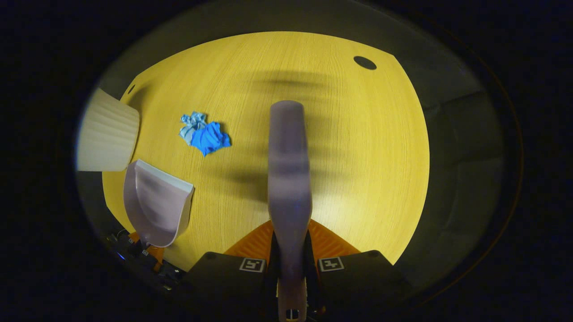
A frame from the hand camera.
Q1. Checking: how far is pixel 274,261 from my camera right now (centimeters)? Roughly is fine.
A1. 7 cm

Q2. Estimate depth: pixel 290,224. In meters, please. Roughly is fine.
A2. 0.10 m

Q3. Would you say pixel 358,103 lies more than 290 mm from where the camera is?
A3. no

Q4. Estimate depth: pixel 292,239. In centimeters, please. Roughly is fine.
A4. 10 cm

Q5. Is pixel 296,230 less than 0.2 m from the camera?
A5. yes

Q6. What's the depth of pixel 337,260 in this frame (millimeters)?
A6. 63 mm

